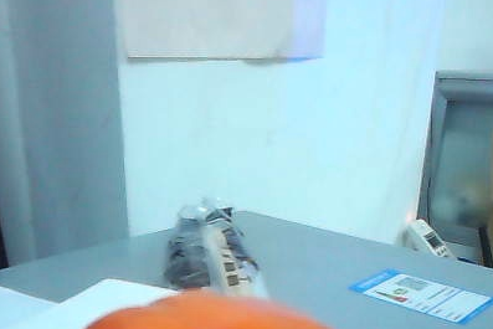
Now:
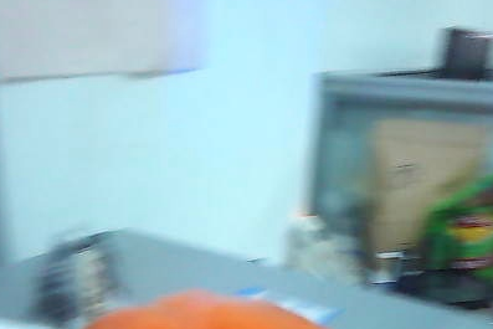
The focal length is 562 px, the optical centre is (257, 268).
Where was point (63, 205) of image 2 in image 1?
[179, 190]
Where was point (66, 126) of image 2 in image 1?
[186, 109]
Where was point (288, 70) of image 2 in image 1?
[408, 62]
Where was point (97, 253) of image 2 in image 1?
[226, 225]
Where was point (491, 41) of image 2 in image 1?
out of view
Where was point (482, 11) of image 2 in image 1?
out of view
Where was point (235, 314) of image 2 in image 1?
moved
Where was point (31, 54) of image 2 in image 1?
[158, 33]
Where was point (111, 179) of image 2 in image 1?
[225, 167]
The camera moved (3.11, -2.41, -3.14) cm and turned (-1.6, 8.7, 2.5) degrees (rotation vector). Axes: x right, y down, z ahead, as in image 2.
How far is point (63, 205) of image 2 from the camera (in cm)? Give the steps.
In image 1: (179, 190)
Lens distortion: small
With the camera's turn undone = (179, 190) rotated by (1.6, -8.7, -2.5) degrees = (85, 176)
Shift in y = 176 - 205 = -29 px
Pixels from centre = 176 - 268 = -92 px
Depth = (focal length × move down - pixels from centre × move ahead) / shift = (562 × (-2.41) - (-92) × (-3.14)) / (-29) = (-1354.42 - 288.88) / (-29) = -1643.3 / (-29) = 56.7 cm
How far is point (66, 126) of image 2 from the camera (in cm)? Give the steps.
In image 1: (186, 109)
Lens distortion: small
With the camera's turn undone = (186, 109) rotated by (1.6, -8.7, -2.5) degrees = (88, 92)
Shift in y = 92 - 126 = -34 px
Pixels from centre = 92 - 268 = -176 px
Depth = (focal length × move down - pixels from centre × move ahead) / shift = (562 × (-2.41) - (-176) × (-3.14)) / (-34) = (-1354.42 - 552.64) / (-34) = -1907.06 / (-34) = 56.1 cm
